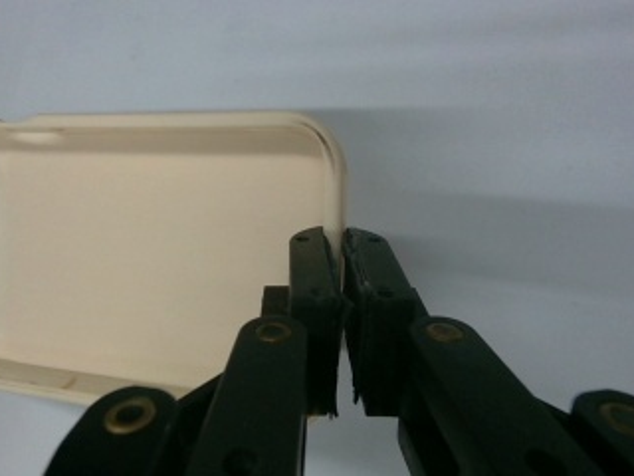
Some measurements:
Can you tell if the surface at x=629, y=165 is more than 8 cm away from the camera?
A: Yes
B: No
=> A
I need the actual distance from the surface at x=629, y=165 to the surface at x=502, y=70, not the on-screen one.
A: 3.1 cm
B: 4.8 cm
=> B
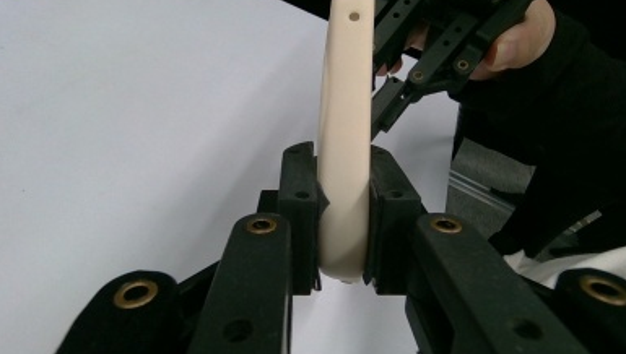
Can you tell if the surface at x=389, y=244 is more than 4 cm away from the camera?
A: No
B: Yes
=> B
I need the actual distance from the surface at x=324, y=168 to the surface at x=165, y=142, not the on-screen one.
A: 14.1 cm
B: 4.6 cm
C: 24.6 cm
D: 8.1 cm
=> C
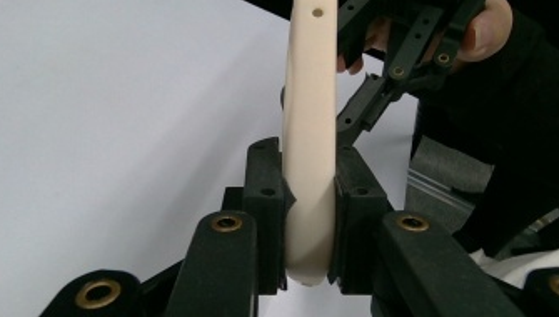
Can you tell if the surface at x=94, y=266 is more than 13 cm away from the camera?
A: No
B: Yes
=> B
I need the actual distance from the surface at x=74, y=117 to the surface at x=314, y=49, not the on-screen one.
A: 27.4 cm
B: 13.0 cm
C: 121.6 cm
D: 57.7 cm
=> A
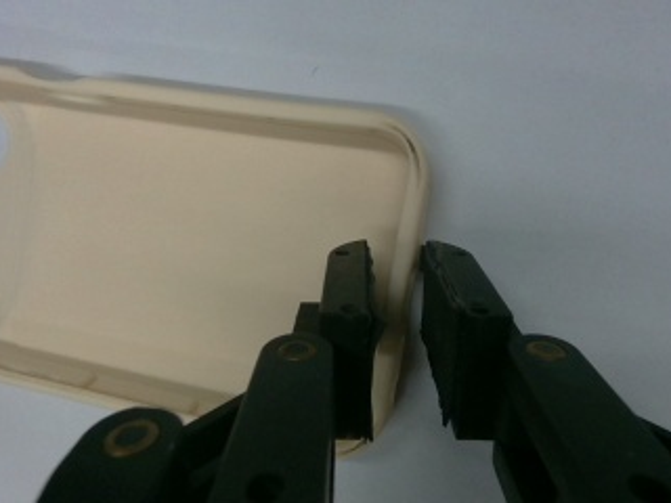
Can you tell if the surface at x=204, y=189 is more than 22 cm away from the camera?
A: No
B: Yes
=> A
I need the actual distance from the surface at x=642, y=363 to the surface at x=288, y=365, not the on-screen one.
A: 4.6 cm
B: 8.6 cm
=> B
